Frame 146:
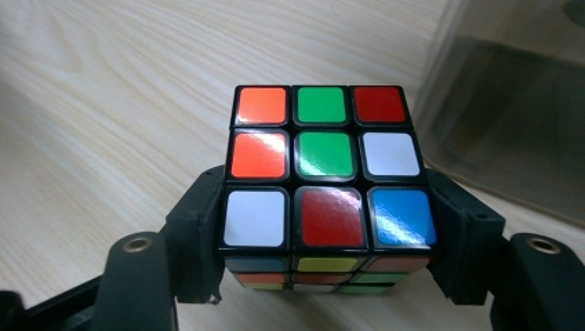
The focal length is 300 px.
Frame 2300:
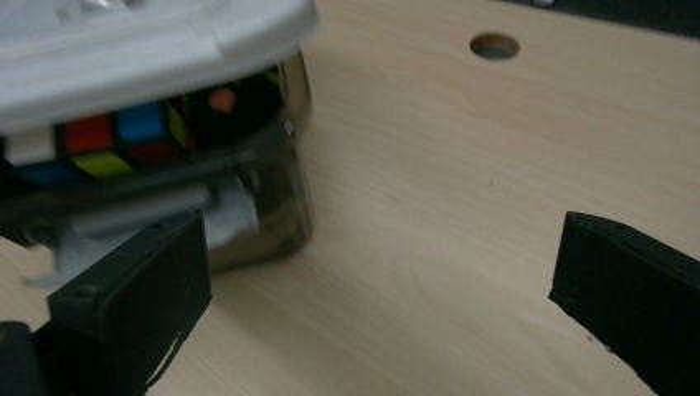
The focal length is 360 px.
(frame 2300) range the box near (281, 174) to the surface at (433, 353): 13.9 centimetres.
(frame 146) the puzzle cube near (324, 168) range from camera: 7.4 centimetres.
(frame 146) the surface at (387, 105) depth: 8.4 centimetres.
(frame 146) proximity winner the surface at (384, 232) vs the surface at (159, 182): The surface at (384, 232).
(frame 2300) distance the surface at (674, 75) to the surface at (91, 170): 45.0 centimetres.
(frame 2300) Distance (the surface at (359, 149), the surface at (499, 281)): 14.9 centimetres.
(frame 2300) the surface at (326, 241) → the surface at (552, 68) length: 27.5 centimetres.
